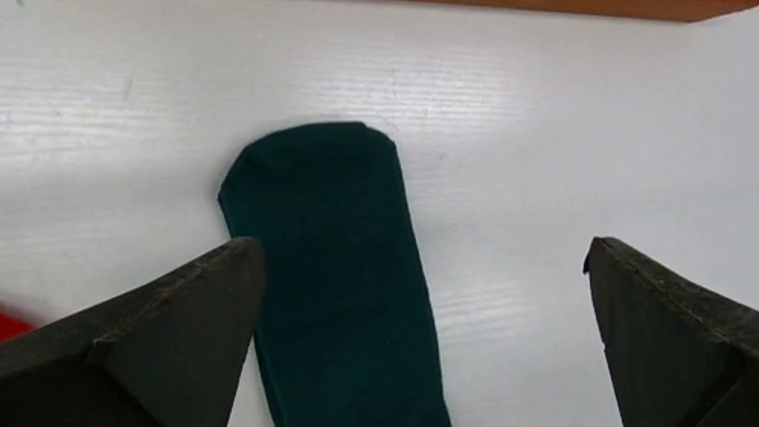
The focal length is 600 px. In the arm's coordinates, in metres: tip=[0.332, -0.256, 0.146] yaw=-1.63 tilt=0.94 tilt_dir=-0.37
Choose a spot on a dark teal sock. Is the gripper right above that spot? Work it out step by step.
Dark teal sock: pixel (346, 334)
Going straight down, the gripper lands at: (322, 216)
Gap right in the image ≈ 0.011 m
Gap up in the image ≈ -0.056 m
Image right, in the arm's axes = (cos(yaw), sin(yaw)) = (cos(-1.63), sin(-1.63)) = (-0.059, -0.998)
Image up, in the arm's axes = (-sin(yaw), cos(yaw)) = (0.998, -0.059)
Move = gap right × image right + gap up × image up = 0.011 × (-0.059, -0.998) + (-0.056) × (0.998, -0.059) = (-0.057, -0.008) m
New position = tip + move = (0.332, -0.256) + (-0.057, -0.008) = (0.275, -0.264) m
Distance to move = √((-0.057)² + (-0.008)²) = 0.058 m
Lined up (within 0.02 m)? 0.058 ≥ 0.02, so no
